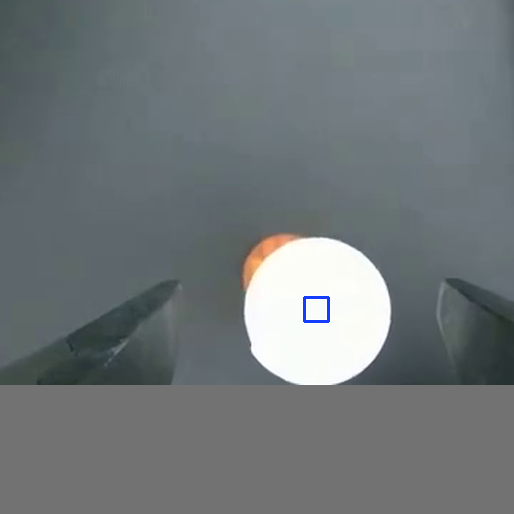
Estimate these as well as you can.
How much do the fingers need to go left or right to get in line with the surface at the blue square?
Right 5 mm.
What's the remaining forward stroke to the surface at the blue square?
23 mm.
